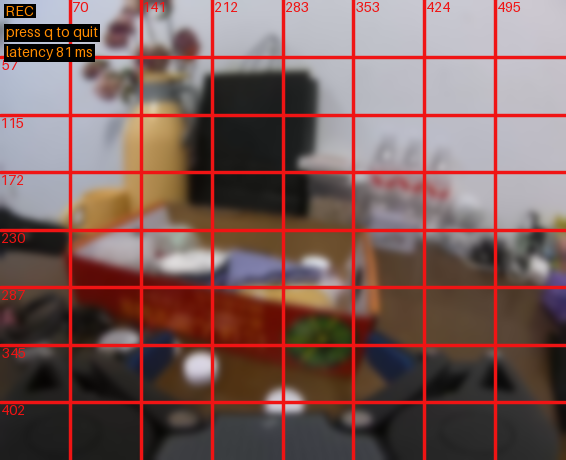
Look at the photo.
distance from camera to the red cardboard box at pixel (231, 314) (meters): 0.23
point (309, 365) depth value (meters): 0.23
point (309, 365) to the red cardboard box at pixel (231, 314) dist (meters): 0.08
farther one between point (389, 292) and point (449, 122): point (449, 122)
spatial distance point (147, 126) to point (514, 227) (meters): 0.85
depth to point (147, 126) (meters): 0.50
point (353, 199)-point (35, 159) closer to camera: point (353, 199)
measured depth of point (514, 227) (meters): 0.57
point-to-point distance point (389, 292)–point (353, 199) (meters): 0.22
